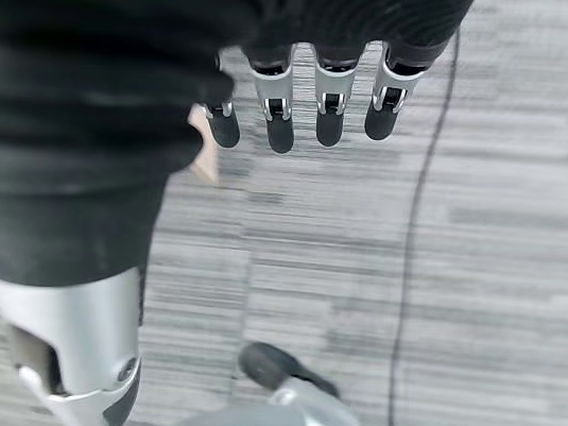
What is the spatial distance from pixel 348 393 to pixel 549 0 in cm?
86.6

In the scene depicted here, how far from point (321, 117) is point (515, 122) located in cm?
65.0

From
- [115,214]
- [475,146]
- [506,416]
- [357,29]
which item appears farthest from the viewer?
[475,146]

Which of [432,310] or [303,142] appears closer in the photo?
[432,310]

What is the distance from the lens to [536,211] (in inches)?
24.86

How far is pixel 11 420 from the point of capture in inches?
23.12

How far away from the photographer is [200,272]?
625mm

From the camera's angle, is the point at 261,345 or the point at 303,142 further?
the point at 303,142

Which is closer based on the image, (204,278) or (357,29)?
(357,29)

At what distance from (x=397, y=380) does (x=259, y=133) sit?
518mm

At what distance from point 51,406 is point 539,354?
73.0 centimetres

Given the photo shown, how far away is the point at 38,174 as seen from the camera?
50 mm

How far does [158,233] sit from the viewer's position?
2.105 feet

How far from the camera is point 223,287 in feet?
2.032

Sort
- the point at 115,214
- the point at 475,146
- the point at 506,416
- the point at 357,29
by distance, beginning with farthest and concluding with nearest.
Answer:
the point at 475,146, the point at 506,416, the point at 357,29, the point at 115,214

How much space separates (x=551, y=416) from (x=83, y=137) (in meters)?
0.784

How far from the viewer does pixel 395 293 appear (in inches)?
24.03

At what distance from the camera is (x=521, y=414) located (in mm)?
570

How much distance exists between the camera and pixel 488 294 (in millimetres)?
607

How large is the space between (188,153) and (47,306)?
0.040m

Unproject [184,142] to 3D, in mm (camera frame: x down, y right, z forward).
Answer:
(-14, -20, 66)

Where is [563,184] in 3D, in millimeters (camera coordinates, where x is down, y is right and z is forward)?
(-52, 508, 639)

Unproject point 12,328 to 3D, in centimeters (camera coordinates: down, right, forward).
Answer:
(2.3, -5.4, 6.4)
